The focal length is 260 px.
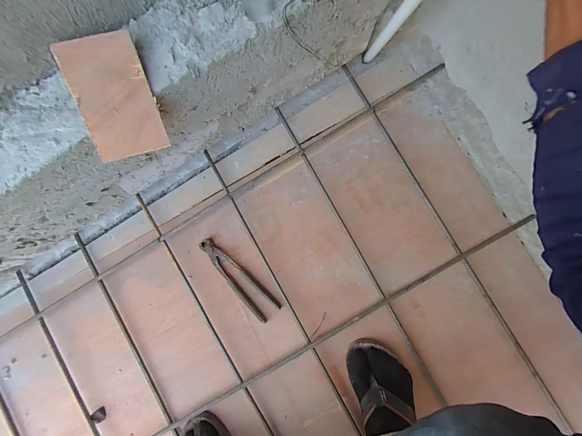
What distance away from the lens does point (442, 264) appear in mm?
531

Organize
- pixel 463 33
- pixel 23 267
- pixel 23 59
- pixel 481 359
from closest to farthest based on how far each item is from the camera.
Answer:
pixel 23 59
pixel 463 33
pixel 481 359
pixel 23 267

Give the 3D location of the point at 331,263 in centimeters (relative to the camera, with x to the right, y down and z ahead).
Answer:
(8.7, 9.8, 56.6)

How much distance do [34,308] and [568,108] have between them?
2.922ft

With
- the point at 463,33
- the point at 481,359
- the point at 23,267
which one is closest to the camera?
the point at 463,33

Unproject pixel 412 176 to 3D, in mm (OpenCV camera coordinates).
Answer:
(248, -85, 535)

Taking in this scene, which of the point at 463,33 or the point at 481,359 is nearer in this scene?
the point at 463,33

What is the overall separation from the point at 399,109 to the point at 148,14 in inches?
18.94

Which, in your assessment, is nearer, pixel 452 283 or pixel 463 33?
pixel 463 33

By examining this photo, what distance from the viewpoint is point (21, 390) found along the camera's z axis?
0.581 metres

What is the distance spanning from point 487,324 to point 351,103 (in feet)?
1.742

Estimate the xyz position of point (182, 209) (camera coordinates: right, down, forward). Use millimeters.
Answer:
(-242, -20, 584)

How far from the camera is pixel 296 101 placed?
579 millimetres

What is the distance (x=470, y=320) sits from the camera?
0.530 m

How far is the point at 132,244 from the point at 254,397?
1.394 ft

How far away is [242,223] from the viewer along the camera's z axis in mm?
561

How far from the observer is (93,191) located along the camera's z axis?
435 mm

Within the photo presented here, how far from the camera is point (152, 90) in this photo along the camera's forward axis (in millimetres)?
318

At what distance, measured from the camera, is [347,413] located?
1.750 ft

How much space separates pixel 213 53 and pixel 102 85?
134 millimetres

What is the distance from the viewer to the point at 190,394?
1.851 ft

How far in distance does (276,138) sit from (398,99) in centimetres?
27.8

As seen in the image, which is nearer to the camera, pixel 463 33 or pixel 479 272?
pixel 463 33
